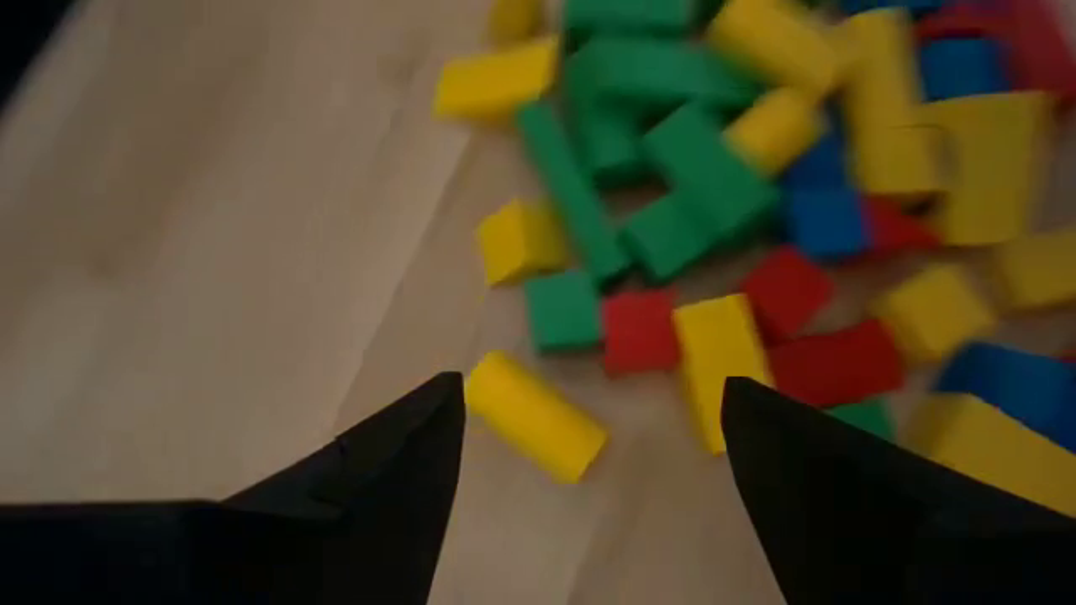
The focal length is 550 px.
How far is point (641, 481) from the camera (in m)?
0.242
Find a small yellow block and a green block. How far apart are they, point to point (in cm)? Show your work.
Small yellow block: at (932, 310), depth ≈ 22.2 cm
Green block: at (562, 294), depth ≈ 23.0 cm
Offset in the image plane ≈ 15.1 cm
Depth offset = 23.0 − 22.2 = 0.8 cm
Distance = √(offset in the image plane² + depth offset²) = √(15.1² + 0.8²) = 15.1 cm
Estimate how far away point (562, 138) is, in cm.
24.7
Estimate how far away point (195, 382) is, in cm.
25.9
